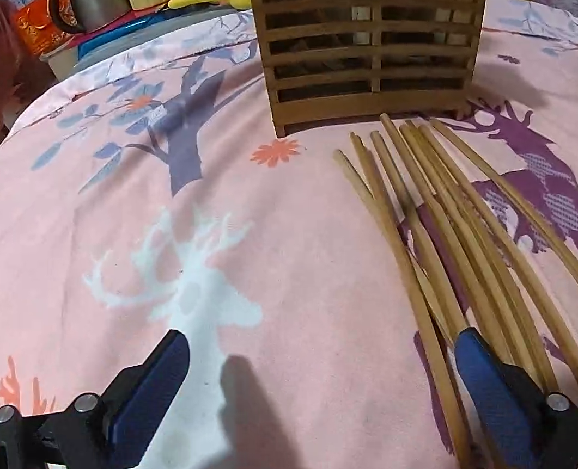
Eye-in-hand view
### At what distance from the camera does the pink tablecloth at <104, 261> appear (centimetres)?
17.1

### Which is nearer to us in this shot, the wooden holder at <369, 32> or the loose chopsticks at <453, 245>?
loose chopsticks

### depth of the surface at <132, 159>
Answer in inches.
8.7

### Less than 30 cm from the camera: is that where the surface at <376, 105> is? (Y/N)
Y

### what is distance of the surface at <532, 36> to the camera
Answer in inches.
12.6

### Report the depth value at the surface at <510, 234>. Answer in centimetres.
14.7

